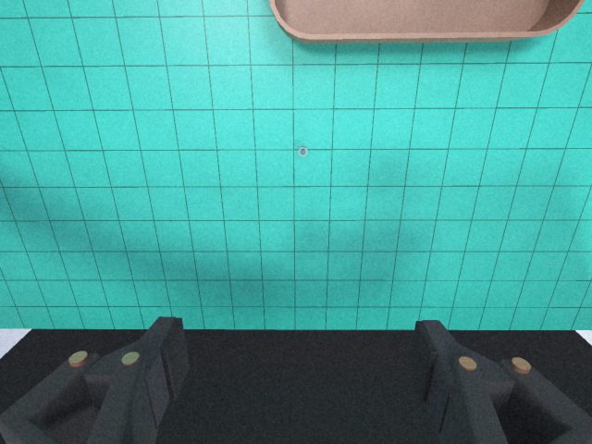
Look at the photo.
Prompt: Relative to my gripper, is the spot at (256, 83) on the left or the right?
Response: Should be left.

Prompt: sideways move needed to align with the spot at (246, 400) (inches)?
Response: Close to 2.6 inches to the left.

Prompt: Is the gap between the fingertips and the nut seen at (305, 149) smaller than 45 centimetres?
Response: yes

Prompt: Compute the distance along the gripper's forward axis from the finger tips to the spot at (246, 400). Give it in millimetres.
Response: 210 millimetres along the approach axis.

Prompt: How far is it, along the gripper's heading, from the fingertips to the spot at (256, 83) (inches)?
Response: Around 10.7 inches to go.

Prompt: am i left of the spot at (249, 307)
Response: no

